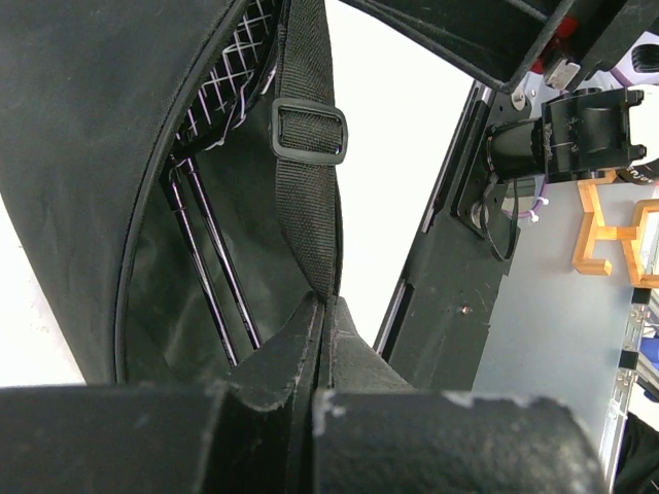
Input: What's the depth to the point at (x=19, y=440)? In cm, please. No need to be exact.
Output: 3 centimeters.
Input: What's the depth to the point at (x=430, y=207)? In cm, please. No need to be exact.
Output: 46 centimeters.
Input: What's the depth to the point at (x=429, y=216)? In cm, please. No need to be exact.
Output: 46 centimeters.
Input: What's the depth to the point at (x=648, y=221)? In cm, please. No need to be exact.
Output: 79 centimeters.
